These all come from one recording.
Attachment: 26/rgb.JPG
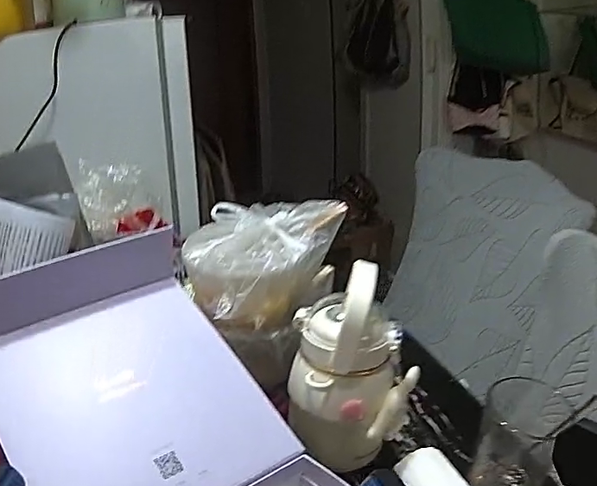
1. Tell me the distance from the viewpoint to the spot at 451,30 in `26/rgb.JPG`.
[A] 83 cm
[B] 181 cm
B
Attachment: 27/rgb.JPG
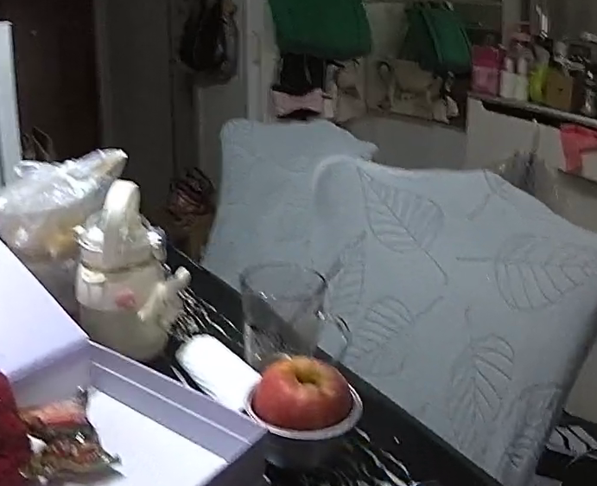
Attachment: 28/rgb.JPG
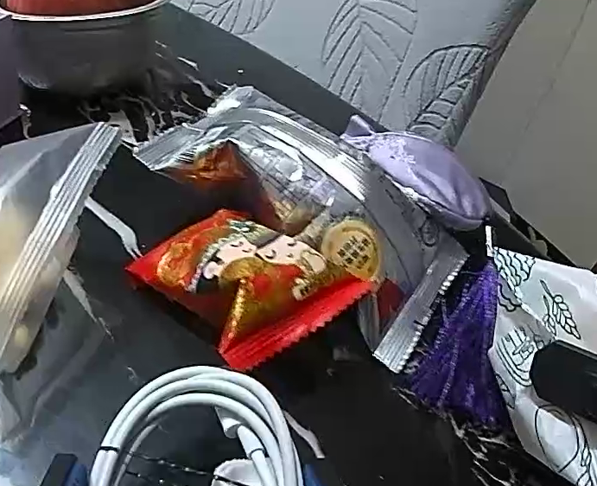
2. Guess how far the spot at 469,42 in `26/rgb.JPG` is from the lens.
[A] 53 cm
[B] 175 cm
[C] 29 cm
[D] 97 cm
B
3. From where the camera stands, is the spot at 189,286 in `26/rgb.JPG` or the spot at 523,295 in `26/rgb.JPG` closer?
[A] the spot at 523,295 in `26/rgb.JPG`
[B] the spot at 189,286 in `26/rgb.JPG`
B
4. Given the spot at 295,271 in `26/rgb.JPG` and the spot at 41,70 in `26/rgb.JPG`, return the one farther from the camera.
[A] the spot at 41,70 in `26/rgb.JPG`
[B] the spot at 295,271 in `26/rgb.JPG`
A
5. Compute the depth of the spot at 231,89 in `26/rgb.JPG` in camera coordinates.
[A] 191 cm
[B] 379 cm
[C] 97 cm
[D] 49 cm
B
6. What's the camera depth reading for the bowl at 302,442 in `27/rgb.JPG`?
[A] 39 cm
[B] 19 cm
A
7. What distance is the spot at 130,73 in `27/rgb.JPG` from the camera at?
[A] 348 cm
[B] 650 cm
A
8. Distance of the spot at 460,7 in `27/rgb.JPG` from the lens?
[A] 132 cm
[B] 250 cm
B
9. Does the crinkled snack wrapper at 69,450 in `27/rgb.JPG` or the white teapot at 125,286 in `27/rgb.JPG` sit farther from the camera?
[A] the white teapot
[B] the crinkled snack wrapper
A
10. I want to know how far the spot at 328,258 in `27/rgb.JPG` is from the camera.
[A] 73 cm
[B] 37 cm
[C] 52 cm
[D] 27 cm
A
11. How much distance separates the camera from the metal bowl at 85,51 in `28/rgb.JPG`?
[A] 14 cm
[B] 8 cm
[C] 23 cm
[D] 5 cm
C
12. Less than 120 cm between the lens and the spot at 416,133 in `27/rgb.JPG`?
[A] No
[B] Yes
A
